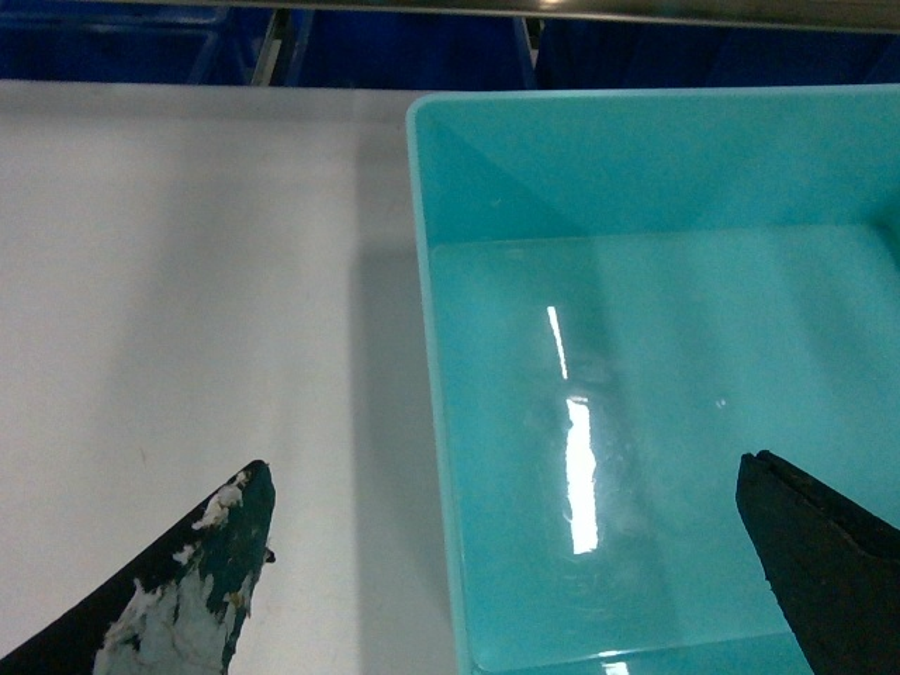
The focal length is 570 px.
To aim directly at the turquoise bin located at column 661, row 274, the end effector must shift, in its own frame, down.
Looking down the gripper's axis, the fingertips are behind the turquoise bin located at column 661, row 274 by 230 mm.
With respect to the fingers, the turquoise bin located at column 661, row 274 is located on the right.
